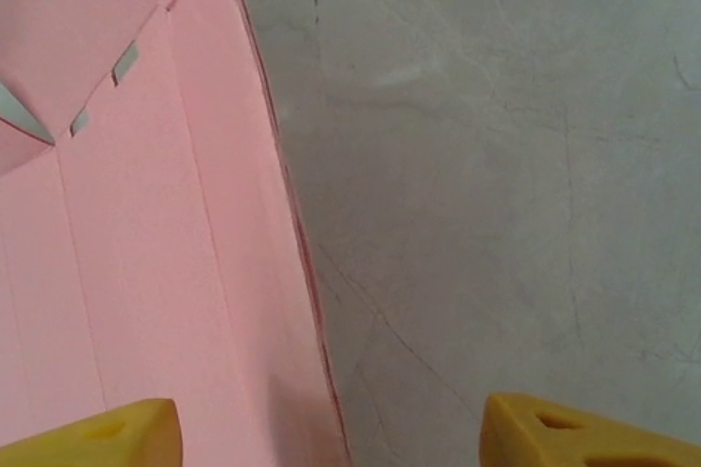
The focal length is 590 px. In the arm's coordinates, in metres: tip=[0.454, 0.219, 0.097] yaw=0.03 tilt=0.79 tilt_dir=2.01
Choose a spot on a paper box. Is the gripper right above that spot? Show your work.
Paper box: at (40, 283)
Spot straight below the gripper: (435, 399)
Gap right in the image ≈ -0.139 m
Gap up in the image ≈ 0.039 m
Image right, in the arm's axes = (cos(yaw), sin(yaw)) = (cos(0.03), sin(0.03)) = (1.000, 0.030)
Image up, in the arm's axes = (-sin(yaw), cos(yaw)) = (-0.030, 1.000)
Move = gap right * image right + gap up * image up = -0.139 * (1.000, 0.030) + 0.039 * (-0.030, 1.000) = (-0.140, 0.035) m
New position = tip + move = (0.454, 0.219) + (-0.140, 0.035) = (0.314, 0.254) m
Length of the move = sqrt((-0.140)^2 + 0.035^2) = 0.144 m
Lined up (within 0.02 m)? 0.144 >= 0.02, so no
